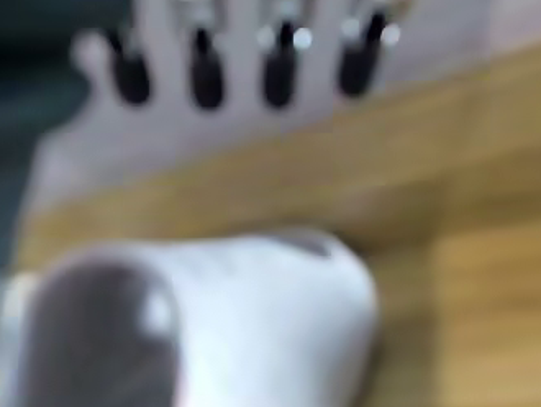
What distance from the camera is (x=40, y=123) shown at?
0.202 feet

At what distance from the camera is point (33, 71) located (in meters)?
0.058

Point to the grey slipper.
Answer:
(182, 373)

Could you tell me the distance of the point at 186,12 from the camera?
0.418 ft

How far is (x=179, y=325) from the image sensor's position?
13.3 cm

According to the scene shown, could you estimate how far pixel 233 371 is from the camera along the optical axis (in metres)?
0.138

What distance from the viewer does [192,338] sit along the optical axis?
0.131 meters

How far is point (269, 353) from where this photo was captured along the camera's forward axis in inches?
5.95

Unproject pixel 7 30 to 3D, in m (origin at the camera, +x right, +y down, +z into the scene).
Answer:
(-0.028, -0.018, 0.053)

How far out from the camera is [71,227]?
35.0 cm
